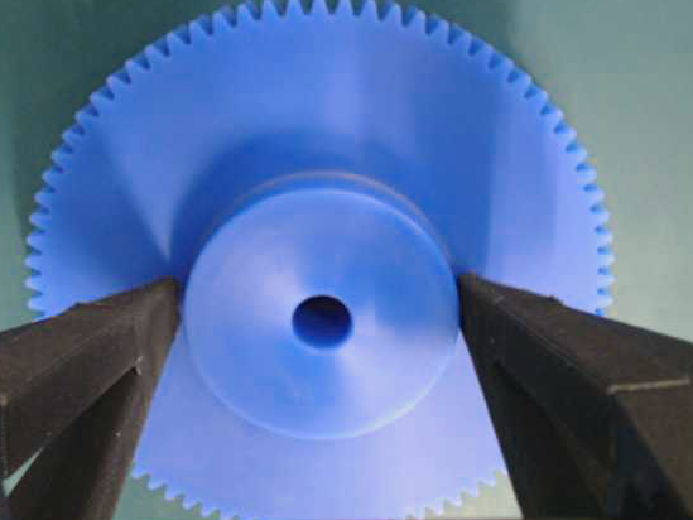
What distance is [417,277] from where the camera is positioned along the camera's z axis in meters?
0.16

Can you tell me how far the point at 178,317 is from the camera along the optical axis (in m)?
0.17

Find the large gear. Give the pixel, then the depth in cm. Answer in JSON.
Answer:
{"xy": [318, 269], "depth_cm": 16.3}

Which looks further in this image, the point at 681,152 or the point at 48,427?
the point at 681,152

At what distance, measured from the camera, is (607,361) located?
0.343 feet

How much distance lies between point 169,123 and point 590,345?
0.09m

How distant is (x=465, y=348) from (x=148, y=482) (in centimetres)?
9.2

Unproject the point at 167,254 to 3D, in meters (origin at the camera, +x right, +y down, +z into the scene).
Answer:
(-0.038, -0.001, 0.169)

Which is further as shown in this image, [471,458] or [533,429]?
[471,458]

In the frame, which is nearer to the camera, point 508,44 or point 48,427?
point 48,427

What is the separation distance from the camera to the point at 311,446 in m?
0.19

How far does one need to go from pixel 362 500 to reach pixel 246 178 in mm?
83

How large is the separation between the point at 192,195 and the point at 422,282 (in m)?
0.05

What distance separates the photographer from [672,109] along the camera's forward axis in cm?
17.5

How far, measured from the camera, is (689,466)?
0.09 metres

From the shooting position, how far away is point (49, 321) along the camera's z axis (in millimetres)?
129

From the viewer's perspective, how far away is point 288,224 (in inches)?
6.26

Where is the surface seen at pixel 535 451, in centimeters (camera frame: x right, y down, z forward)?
(3.1, 3.1, 13.1)
